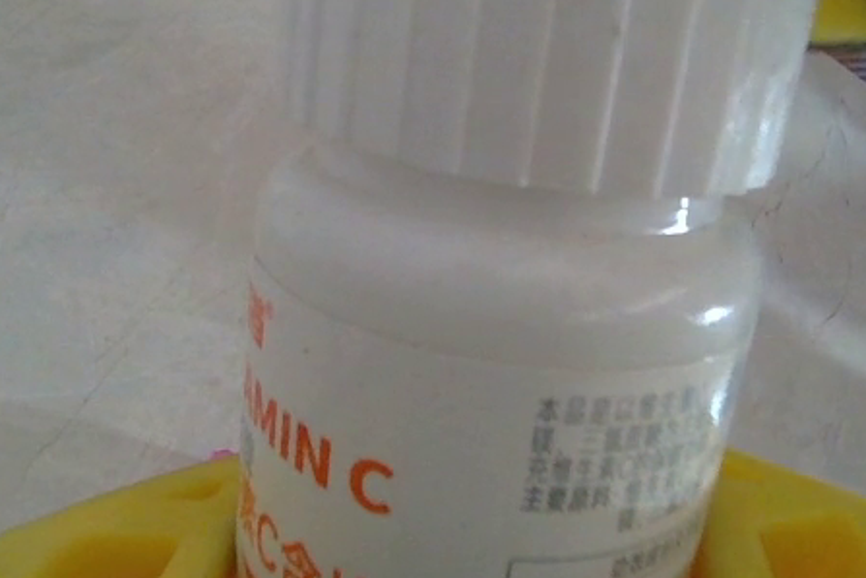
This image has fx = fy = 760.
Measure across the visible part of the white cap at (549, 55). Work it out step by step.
Physical span ≈ 4.1 cm
Edges: (287, 24), (795, 84)
Span in pixels = √((795 − 287)² + (84 − 24)²) = 512 px
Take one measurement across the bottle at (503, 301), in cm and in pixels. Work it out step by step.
Physical span ≈ 4.3 cm
Edges: (252, 273), (753, 329)
Span in pixels = √((753 − 252)² + (329 − 273)²) = 504 px
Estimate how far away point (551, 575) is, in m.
0.059
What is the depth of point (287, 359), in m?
0.062
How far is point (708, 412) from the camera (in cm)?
6.2
